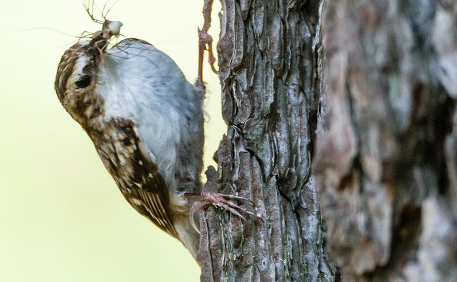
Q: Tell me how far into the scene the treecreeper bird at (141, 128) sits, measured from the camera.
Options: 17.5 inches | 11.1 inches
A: 11.1 inches
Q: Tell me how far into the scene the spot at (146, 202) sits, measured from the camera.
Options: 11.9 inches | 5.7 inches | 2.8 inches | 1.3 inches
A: 11.9 inches
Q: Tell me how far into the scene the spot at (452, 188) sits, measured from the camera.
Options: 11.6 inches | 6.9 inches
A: 6.9 inches
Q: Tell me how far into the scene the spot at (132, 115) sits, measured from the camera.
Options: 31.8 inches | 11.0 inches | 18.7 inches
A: 11.0 inches
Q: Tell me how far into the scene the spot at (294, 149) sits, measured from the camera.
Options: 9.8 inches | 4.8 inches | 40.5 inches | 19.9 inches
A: 9.8 inches
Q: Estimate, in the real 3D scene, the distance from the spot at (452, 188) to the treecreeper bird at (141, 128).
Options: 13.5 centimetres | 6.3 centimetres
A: 13.5 centimetres
